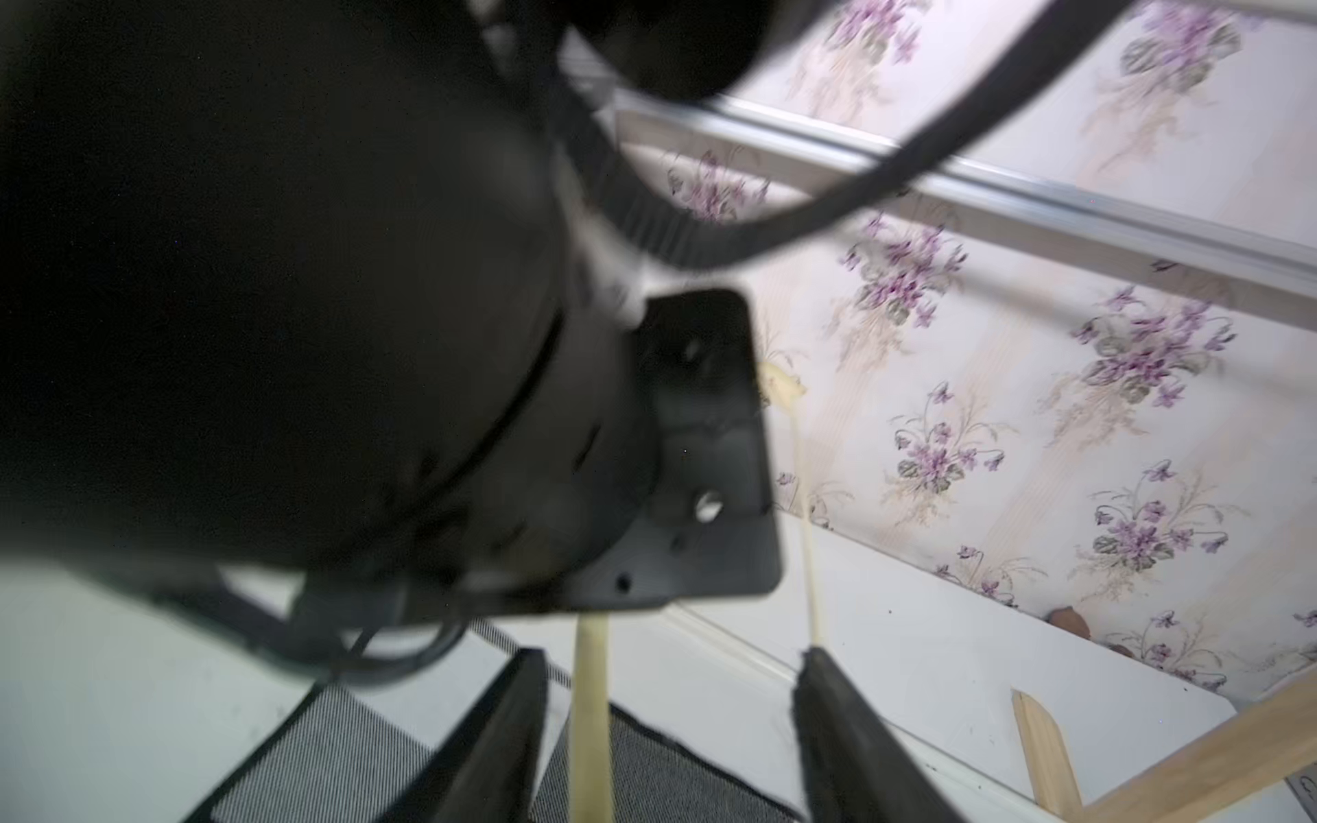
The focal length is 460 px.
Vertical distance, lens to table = 37.2 centimetres
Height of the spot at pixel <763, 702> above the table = 0.0 centimetres
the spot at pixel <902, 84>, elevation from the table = 42.9 centimetres
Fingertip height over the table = 28.1 centimetres
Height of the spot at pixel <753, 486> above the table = 31.7 centimetres
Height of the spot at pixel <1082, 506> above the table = 12.2 centimetres
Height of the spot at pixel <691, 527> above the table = 30.8 centimetres
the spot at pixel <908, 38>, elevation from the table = 46.0 centimetres
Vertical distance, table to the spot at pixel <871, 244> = 30.2 centimetres
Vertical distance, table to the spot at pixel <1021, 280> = 30.9 centimetres
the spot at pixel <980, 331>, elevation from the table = 25.5 centimetres
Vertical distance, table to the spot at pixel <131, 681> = 0.0 centimetres
